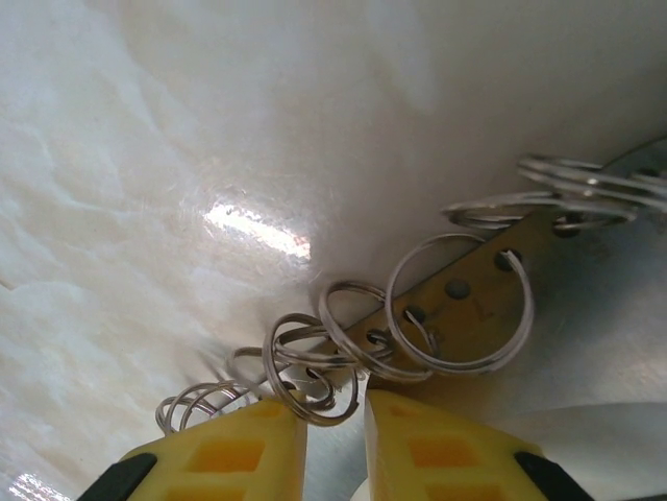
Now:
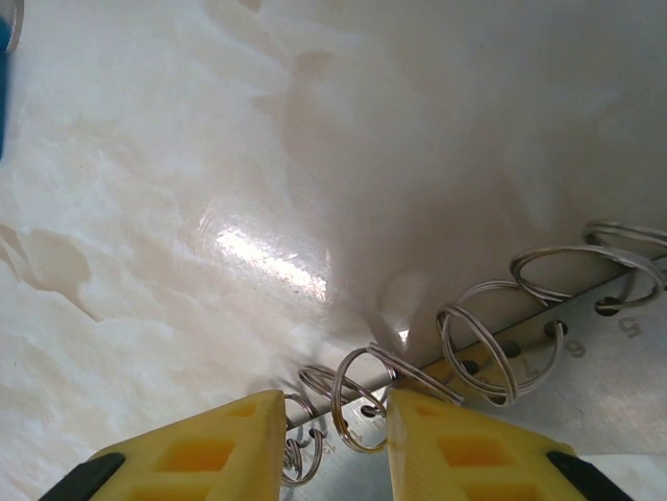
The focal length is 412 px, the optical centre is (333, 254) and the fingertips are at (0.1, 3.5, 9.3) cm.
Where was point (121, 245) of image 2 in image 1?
[6, 200]
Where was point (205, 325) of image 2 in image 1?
[109, 280]
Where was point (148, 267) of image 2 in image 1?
[38, 221]
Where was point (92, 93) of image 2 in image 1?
out of view
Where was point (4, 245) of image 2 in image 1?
out of view
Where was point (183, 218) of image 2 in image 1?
[54, 158]
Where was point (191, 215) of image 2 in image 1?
[61, 153]
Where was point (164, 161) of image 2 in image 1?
[16, 92]
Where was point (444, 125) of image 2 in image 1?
out of view
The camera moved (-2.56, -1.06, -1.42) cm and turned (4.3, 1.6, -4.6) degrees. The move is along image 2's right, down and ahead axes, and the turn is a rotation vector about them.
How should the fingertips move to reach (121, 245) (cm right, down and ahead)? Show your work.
Same point in image 1: (6, 200)
Lens distortion: small
Corrected for the turn = (6, 200) rotated by (-4.3, -1.6, 4.6) degrees = (-6, 204)
Shift in x = -6 − 121 = -127 px
Pixels from centre = -6 − 333 = -339 px
Depth = (focal length × move right − pixels from centre × move ahead) ÷ shift = (412 × (-2.56) − (-339) × (-1.42)) ÷ (-127) = (-1054.72 − 481.38) ÷ (-127) = -1536.1 ÷ (-127) = 12.1 cm
Right of the camera = (x − centre x) × depth ÷ focal length = (121 − 333) × 12.1 ÷ 412 = -6.2 cm
Down from the camera = (y − centre y) × depth ÷ focal length = (245 − 254) × 12.1 ÷ 412 = -0.3 cm
From the fingertips = (right, down, depth) − fingertips = (-6.2, -0.3, 12.1) − (0.1, 3.5, 9.3) = (-6.3, -3.8, 2.8) cm
Between the fingers? no
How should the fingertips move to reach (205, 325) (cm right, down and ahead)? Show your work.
Same point in image 1: (109, 280)
Lens distortion: small
Corrected for the turn = (109, 280) rotated by (-4.3, -1.6, 4.6) degrees = (90, 293)
Shift in x = 90 − 205 = -115 px
Pixels from centre = 90 − 333 = -243 px
Depth = (focal length × move right − pixels from centre × move ahead) ÷ shift = (412 × (-2.56) − (-243) × (-1.42)) ÷ (-115) = (-1054.72 − 345.06) ÷ (-115) = -1399.78 ÷ (-115) = 12.2 cm
Right of the camera = (x − centre x) × depth ÷ focal length = (205 − 333) × 12.2 ÷ 412 = -3.8 cm
Down from the camera = (y − centre y) × depth ÷ focal length = (325 − 254) × 12.2 ÷ 412 = 2.1 cm
From the fingertips = (right, down, depth) − fingertips = (-3.8, 2.1, 12.2) − (0.1, 3.5, 9.3) = (-3.9, -1.4, 2.9) cm
Between the fingers? no
